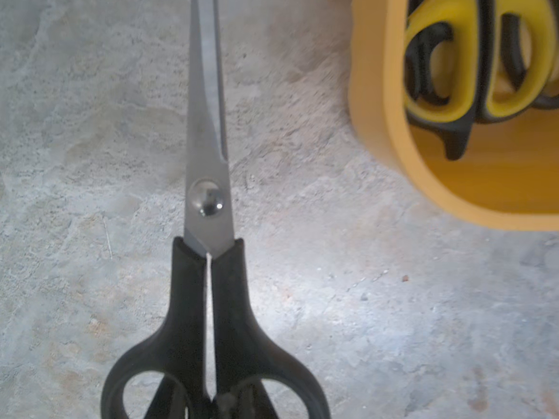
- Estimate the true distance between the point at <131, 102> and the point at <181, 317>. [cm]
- It's about 11.5 centimetres.
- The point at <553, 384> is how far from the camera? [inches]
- I'd say 8.8 inches.
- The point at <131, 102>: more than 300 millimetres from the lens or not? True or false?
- False
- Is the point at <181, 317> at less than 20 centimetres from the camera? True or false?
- True
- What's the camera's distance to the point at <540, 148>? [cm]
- I'd estimate 18.4 centimetres.
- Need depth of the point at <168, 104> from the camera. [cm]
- Estimated at 15.4 centimetres.
